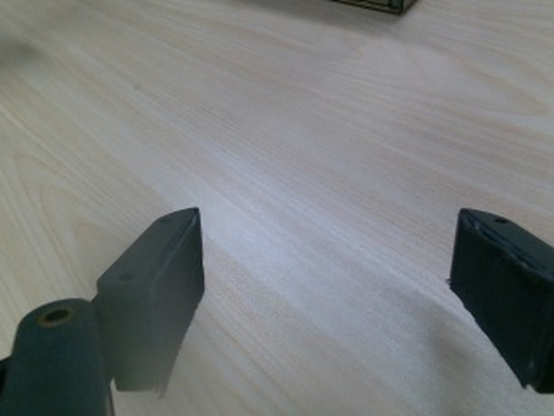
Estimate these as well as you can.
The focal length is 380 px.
Prompt: Estimate the real-world distance between pixel (305, 253) and pixel (506, 221).
Response: About 0.08 m.

Prompt: Estimate the real-world distance between pixel (435, 241) and pixel (464, 285).
Response: About 0.05 m.

Prompt: Estimate the real-world distance between pixel (220, 129) and pixel (288, 299).
Response: About 0.10 m.

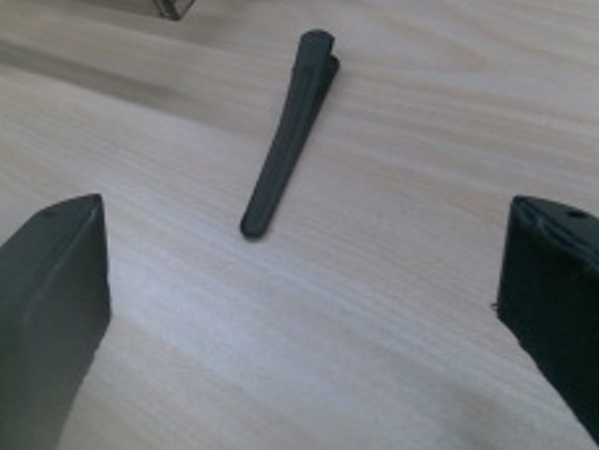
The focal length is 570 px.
Prompt: Estimate the real-world distance between the slim black clip near (291, 132) and pixel (453, 103).
Response: About 0.05 m.

Prompt: Estimate the real-world distance between pixel (472, 404) and pixel (563, 223).
Response: About 0.07 m.

Prompt: Estimate the real-world distance between pixel (71, 90) and pixel (597, 320).
Response: About 0.20 m.

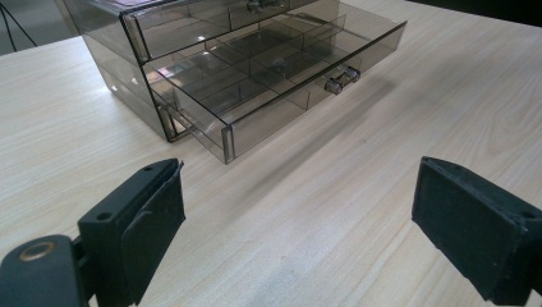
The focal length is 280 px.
Prompt: Estimate the real-world distance between the small round knob near (341, 79) and pixel (375, 265).
Response: About 0.13 m.

Prompt: Estimate the real-world distance between pixel (86, 87) and pixel (325, 151).
Response: About 0.27 m.

Prompt: Estimate the real-world distance between pixel (211, 173) and pixel (343, 140).
Response: About 0.11 m.

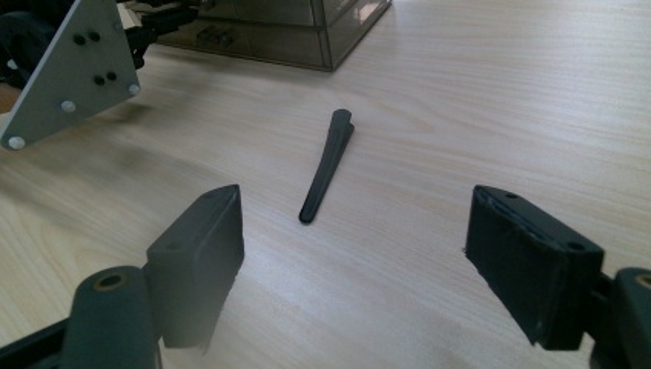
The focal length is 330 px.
Prompt: Estimate the real-world distance between the black tapered stick near (327, 163) and pixel (407, 323).
Response: About 0.10 m.

Prompt: Estimate the real-world distance between pixel (492, 196) and pixel (194, 217).
Response: About 0.07 m.

Prompt: Estimate the real-world distance between pixel (131, 197) and pixel (237, 77).
Response: About 0.13 m.

